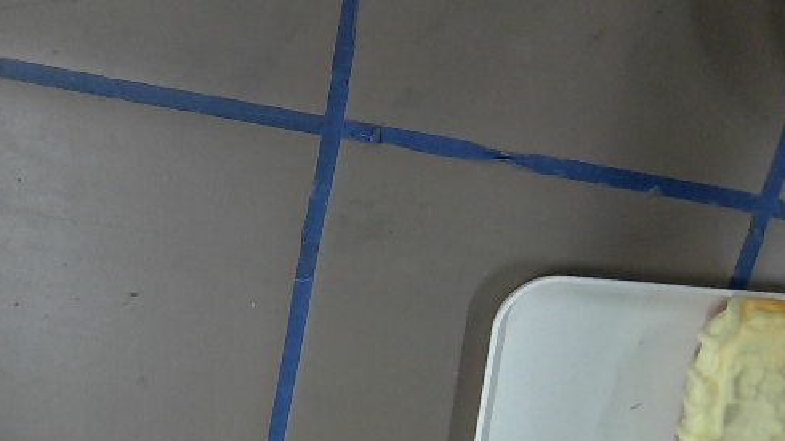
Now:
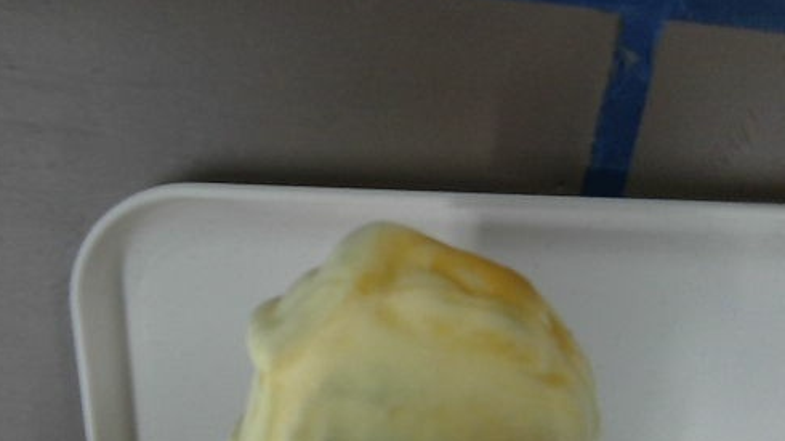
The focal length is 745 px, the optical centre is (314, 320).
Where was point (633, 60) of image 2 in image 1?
[757, 232]
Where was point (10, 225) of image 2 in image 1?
[452, 289]
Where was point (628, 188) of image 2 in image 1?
[748, 286]
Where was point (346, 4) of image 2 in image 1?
[639, 201]
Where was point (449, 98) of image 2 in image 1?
[677, 243]
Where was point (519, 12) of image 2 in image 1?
[712, 210]
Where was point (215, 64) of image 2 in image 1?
[574, 222]
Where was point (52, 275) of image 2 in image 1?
[467, 315]
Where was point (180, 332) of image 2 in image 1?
[529, 346]
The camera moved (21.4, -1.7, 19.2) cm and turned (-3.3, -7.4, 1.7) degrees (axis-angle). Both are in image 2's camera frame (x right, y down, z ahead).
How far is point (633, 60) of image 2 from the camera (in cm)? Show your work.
Same point in image 1: (757, 232)
Lens distortion: small
Corrected for the turn = (757, 232) rotated by (3.3, 7.4, -1.7) degrees = (900, 162)
Shift in x = 900 - 633 = 267 px
Pixels from centre = 900 - 314 = 586 px
Depth = (focal length * move right - pixels from centre * move ahead) / shift = (745 * 21.4 - 586 * 19.2) / 267 = (15943 - 11251.2) / 267 = 4691.8 / 267 = 17.6 cm
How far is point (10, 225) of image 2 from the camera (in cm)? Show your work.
Same point in image 1: (452, 289)
Lens distortion: small
Corrected for the turn = (452, 289) rotated by (3.3, 7.4, -1.7) degrees = (554, 238)
Shift in x = 554 - 10 = 544 px
Pixels from centre = 554 - 314 = 240 px
Depth = (focal length * move right - pixels from centre * move ahead) / shift = (745 * 21.4 - 240 * 19.2) / 544 = (15943 - 4608) / 544 = 11335 / 544 = 20.8 cm
